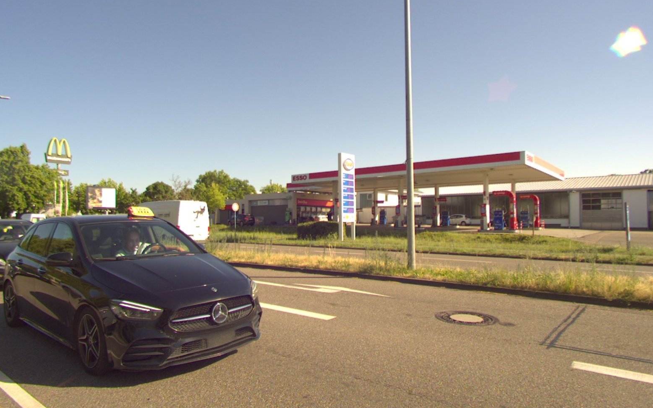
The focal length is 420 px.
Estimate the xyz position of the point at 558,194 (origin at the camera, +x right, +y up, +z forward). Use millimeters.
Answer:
(27214, 1123, 51523)

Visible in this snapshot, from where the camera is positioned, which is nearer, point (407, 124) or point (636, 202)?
point (407, 124)

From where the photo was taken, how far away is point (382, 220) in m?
52.8

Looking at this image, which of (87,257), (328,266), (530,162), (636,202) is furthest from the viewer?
(636,202)

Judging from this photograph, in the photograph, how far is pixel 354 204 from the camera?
3253 centimetres

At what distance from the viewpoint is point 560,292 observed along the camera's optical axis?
7498 mm

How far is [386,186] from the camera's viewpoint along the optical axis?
50.6 meters

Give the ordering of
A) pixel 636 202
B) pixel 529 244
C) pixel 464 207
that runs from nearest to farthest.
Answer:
pixel 529 244, pixel 636 202, pixel 464 207

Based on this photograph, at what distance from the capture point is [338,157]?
3144 cm

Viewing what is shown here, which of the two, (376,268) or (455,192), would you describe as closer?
(376,268)

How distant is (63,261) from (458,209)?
190ft

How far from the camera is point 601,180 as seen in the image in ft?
179

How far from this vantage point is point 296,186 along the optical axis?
5409 cm

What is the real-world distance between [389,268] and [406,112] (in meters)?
3.62

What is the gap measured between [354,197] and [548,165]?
18.0 metres

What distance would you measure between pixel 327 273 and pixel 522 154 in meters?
26.4

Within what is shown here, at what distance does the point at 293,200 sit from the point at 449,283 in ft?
152

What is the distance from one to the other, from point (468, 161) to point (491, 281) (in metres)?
27.6

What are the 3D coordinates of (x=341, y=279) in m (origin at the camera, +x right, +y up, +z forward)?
(0.33, -1.70, 9.75)

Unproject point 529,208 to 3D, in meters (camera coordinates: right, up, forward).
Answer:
(19.90, -0.50, 43.00)

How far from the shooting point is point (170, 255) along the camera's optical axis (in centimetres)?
472

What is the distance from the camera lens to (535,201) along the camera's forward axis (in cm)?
4267

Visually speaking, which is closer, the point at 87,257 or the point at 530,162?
the point at 87,257
